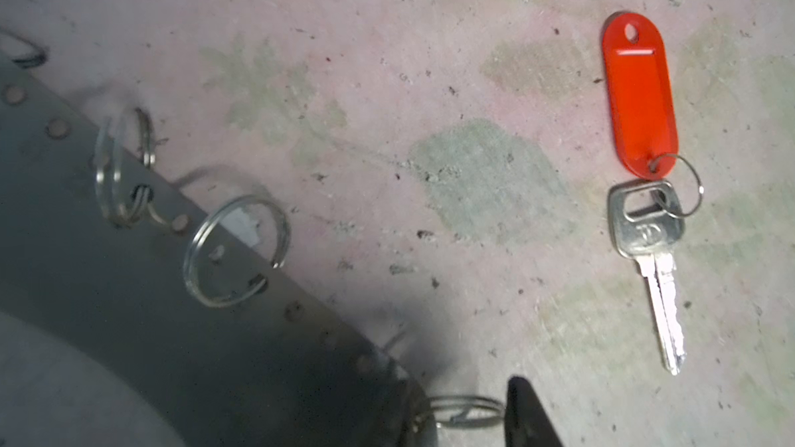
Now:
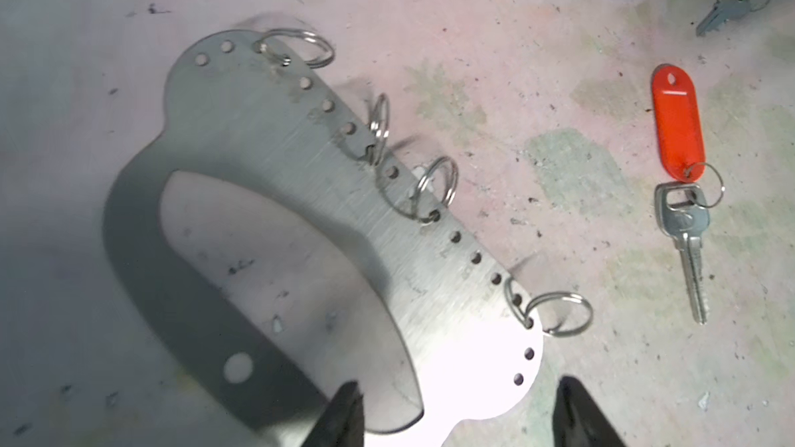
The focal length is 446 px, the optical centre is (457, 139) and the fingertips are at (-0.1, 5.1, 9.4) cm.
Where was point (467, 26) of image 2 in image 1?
out of view
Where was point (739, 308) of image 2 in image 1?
[724, 341]
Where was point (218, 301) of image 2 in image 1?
out of view
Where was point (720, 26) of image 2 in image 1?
out of view
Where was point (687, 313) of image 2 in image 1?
[654, 360]
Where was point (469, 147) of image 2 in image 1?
[319, 165]
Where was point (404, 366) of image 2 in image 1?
out of view
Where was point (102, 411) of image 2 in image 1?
out of view
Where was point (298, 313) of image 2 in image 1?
out of view
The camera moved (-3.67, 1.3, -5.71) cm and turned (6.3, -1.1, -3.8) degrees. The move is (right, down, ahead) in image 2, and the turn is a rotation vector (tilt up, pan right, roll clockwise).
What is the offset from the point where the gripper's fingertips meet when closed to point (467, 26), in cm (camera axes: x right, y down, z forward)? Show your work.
Match in image 1: out of view, so can't triangulate
Estimated depth ≈ 17.4 cm
Right of the camera ≈ 0.4 cm
Down from the camera ≈ -4.1 cm
From the fingertips = (right, down, depth) - fingertips = (0.4, -4.1, 17.4) - (-0.1, 5.1, 9.4) = (0.5, -9.2, 8.0) cm
Between the fingers? no
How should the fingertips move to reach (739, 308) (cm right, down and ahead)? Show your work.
Match in image 1: (724, 341)
Lens distortion: small
Corrected for the turn = (724, 341) rotated by (-6.3, 1.1, 3.8) degrees = (736, 426)
Disparity in y = 426 - 308 = 118 px
Pixels from centre = 426 - 139 = 287 px
Depth = (focal length · move down - pixels from centre · move ahead) / disparity = (446 · 1.3 - 287 · (-5.71)) / 118 = (579.8 - (-1638.77)) / 118 = 2218.57 / 118 = 18.8 cm
Right of the camera ≈ 11.9 cm
Down from the camera ≈ 6.6 cm
From the fingertips = (right, down, depth) - fingertips = (11.9, 6.6, 18.8) - (-0.1, 5.1, 9.4) = (12.0, 1.5, 9.4) cm
Between the fingers? no
